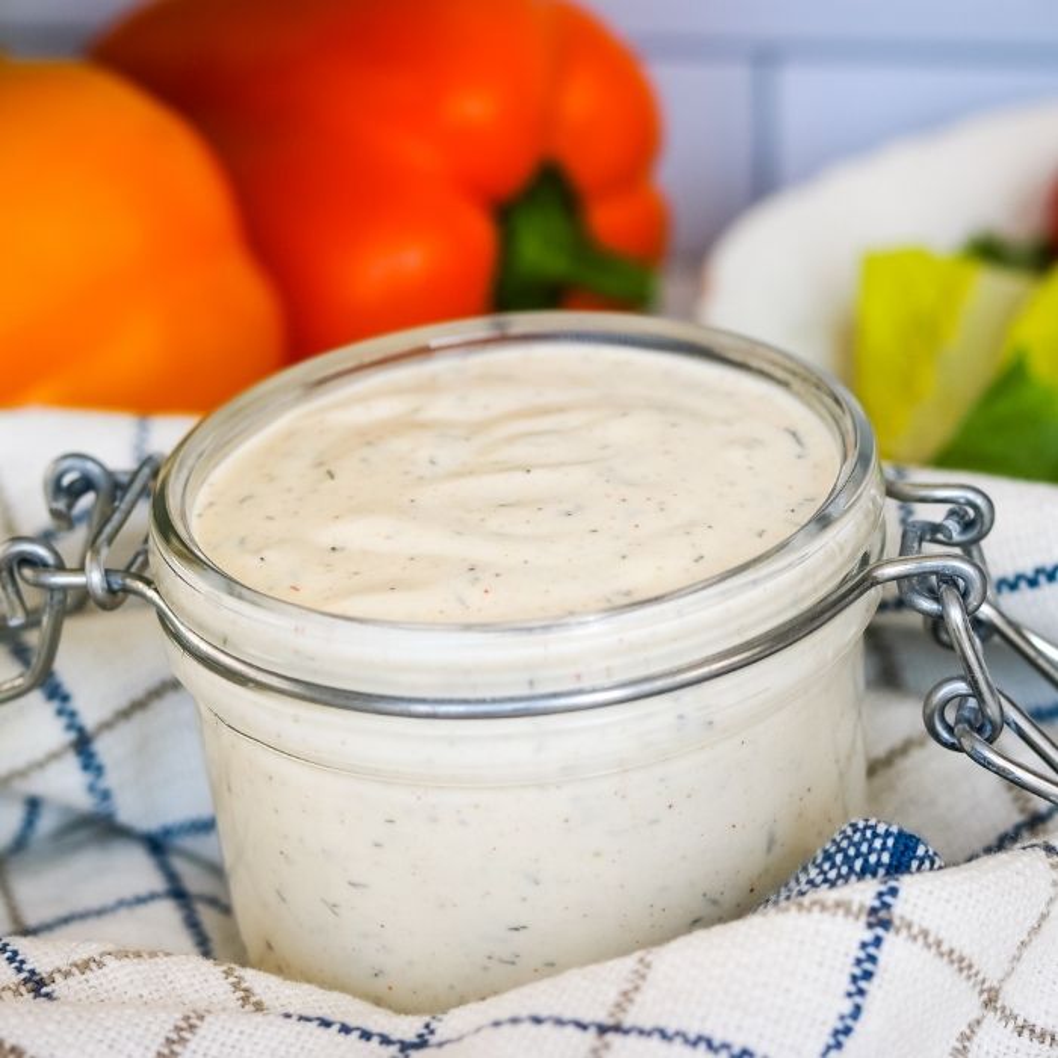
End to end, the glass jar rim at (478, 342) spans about 3 in.
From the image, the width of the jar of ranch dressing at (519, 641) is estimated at 3 in.
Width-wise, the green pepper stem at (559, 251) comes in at 1 in.
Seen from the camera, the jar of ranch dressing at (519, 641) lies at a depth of 10 in.
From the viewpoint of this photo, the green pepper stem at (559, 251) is 18 in away.
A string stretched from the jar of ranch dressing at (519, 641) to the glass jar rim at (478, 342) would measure 3 in.
